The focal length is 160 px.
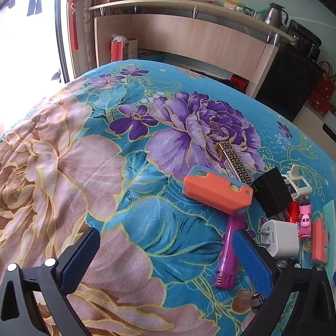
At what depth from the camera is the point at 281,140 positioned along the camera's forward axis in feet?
0.829

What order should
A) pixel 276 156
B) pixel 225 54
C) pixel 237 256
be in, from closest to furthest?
pixel 237 256 → pixel 276 156 → pixel 225 54

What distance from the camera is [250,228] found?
149 mm

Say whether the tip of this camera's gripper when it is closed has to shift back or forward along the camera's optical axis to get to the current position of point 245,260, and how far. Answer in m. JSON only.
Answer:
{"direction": "back", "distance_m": 0.045}

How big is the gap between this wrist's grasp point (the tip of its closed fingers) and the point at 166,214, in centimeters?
1.9

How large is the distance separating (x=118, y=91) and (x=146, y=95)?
0.173 ft

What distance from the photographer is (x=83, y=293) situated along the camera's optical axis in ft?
0.295

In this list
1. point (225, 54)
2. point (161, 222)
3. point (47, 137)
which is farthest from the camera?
point (225, 54)

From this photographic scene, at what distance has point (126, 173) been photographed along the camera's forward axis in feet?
0.542

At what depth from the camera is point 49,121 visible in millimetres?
185

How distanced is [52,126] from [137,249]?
204mm

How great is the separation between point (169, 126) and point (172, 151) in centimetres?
4.5

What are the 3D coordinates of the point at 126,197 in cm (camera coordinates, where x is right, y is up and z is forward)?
(-4.0, -2.9, 14.9)

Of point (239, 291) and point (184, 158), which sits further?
point (184, 158)

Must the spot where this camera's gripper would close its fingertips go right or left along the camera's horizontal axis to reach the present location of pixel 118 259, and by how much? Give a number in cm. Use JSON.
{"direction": "left", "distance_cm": 4.0}

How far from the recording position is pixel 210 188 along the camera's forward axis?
5.70 inches

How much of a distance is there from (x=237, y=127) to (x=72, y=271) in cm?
28.4

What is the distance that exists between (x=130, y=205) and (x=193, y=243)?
0.069 m

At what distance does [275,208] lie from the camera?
0.493ft

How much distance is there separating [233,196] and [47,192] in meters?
0.194

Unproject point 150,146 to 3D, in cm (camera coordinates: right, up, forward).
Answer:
(-2.2, 2.6, 19.3)

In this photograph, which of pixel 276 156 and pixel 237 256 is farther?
pixel 276 156

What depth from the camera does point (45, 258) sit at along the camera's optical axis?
0.329ft

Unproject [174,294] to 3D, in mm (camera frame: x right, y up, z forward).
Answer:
(5, -106, 102)

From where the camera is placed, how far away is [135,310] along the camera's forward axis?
9.0 centimetres

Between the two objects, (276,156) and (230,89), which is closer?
(276,156)

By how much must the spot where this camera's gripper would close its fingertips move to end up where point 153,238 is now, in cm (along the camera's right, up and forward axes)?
(-1.0, -1.6, 0.3)
